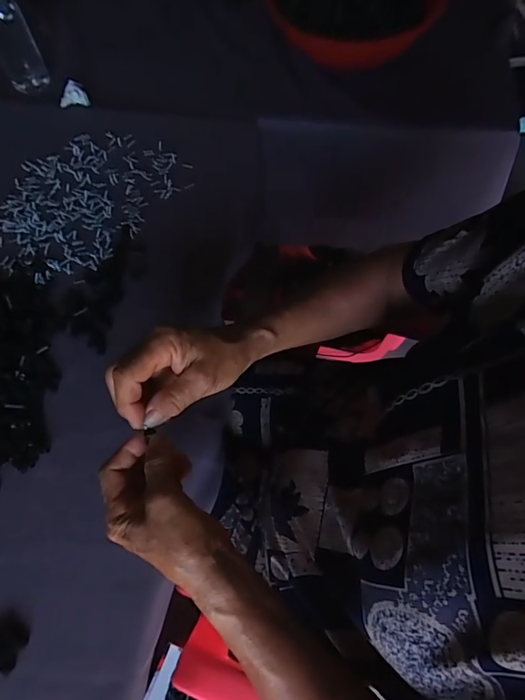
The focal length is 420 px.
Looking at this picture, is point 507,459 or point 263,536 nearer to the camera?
point 507,459

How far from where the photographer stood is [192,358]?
32.0 cm

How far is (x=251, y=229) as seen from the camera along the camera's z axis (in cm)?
62.7

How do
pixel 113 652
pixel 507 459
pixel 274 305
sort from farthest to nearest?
1. pixel 274 305
2. pixel 113 652
3. pixel 507 459

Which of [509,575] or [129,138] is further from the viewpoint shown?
[129,138]

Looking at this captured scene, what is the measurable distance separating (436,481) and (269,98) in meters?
0.682

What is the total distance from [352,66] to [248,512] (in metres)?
0.647

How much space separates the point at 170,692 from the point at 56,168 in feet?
2.714

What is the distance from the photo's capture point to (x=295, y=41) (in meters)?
0.614

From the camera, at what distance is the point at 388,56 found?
0.647m

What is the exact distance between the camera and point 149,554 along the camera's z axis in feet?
0.899

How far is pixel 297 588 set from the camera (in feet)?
1.317

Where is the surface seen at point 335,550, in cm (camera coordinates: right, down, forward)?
(6.1, 17.1, 35.1)

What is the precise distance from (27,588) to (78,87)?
660mm

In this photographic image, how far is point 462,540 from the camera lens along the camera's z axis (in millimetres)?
230

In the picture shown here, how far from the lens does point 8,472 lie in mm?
405

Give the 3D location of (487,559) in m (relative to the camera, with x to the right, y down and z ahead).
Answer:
(0.116, 0.109, 0.212)

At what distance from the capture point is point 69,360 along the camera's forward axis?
18.11 inches

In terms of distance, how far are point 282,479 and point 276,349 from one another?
0.456 ft

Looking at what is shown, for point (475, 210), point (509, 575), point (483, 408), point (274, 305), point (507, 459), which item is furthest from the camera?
point (274, 305)

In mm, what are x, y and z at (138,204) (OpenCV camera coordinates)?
(-160, -185, 559)

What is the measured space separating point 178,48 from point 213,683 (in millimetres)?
856

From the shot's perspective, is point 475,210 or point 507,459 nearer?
point 507,459
